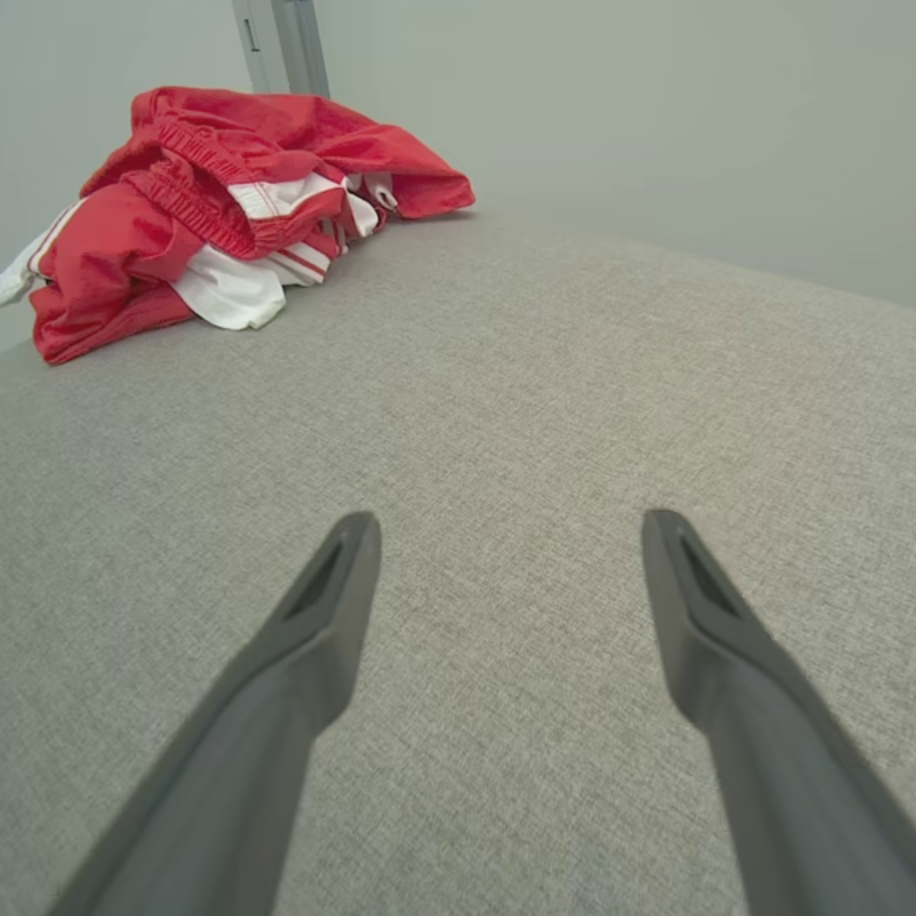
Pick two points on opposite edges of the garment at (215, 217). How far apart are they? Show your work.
Physical span ≈ 16.3 cm
Endpoints: (143, 93), (273, 317)
Span in the image = √((273 - 143)² + (317 - 93)²) = 259 px
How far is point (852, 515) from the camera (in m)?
0.240
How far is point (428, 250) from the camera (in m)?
0.463
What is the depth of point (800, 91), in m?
0.591
